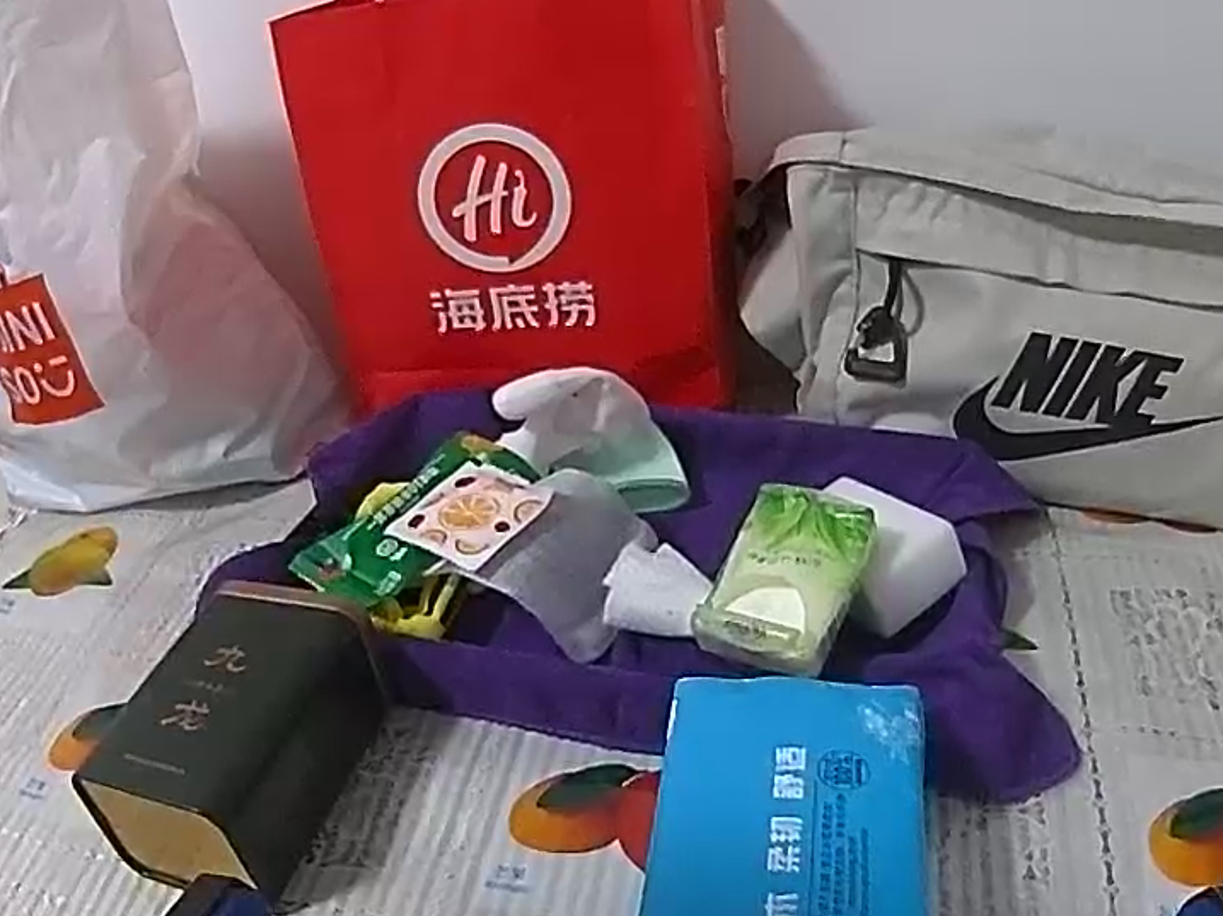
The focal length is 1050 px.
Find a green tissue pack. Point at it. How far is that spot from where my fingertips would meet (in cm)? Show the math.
Where the fingertips would meet: at (732, 873), depth ≈ 12.9 cm
Green tissue pack: at (788, 572), depth ≈ 40.8 cm
Ahead = object depth − fingertip depth = 40.8 − 12.9 = 27.9 cm
Right of the fingertips ≈ 2.4 cm
Down from the fingertips ≈ -4.1 cm
Straight-line distance = √(ahead² + right² + down²) = √(27.9² + 2.4² + (-4.1)²) = 28.3 cm
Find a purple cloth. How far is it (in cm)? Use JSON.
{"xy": [986, 693], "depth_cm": 39.1}
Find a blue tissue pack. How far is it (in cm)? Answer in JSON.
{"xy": [788, 910], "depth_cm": 29.2}
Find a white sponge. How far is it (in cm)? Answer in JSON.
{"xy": [916, 560], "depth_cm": 43.4}
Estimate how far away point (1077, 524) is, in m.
0.536
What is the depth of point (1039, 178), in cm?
47.8
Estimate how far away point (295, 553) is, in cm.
49.0
